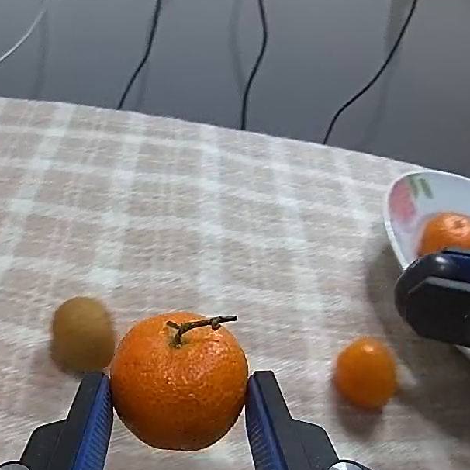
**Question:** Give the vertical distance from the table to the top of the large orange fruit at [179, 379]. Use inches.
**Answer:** about 2.4 in

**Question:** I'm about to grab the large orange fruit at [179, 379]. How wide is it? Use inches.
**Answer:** about 1.3 in

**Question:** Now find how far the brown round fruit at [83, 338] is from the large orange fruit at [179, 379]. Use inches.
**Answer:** about 2.6 in

